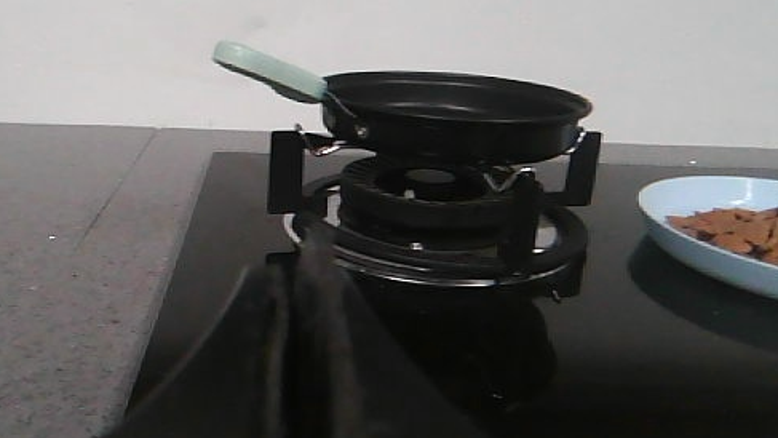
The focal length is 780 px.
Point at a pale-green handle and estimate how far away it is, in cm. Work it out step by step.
Location: (293, 82)
Edges: (214, 50), (323, 94)
Apparent size = √((323 - 214)² + (94 - 50)²) = 118 px
Physical size ≈ 6.2 cm
Distance = focal length × physical size / apparent size = 780 × 6.2 / 118 = 41.0 cm
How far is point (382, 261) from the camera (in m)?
0.409
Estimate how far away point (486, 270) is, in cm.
40.2
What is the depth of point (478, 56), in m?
0.738
